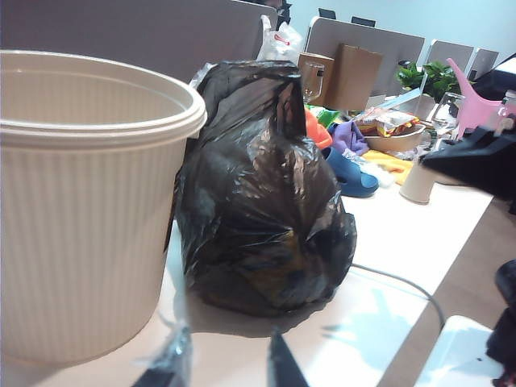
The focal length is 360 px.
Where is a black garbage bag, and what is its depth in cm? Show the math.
Pixel: (268, 229)
Edges: (241, 62), (279, 314)
Size in pixels = √((279 − 241)² + (314 − 62)²) = 255 px
Actual size ≈ 31.8 cm
Distance = focal length × actual size ÷ size in pixels = 360 × 31.8 ÷ 255 = 44.9 cm
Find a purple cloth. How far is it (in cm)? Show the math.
Pixel: (347, 136)
Edges: (338, 126), (355, 152)
Size in pixels = √((355 − 338)² + (152 − 126)²) = 31 px
Actual size ≈ 9.0 cm
Distance = focal length × actual size ÷ size in pixels = 360 × 9.0 ÷ 31 = 104.5 cm
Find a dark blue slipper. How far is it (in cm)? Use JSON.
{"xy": [357, 185], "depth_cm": 84.0}
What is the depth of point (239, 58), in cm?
99.9
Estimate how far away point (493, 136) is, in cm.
37.9
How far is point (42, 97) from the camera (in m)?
0.414
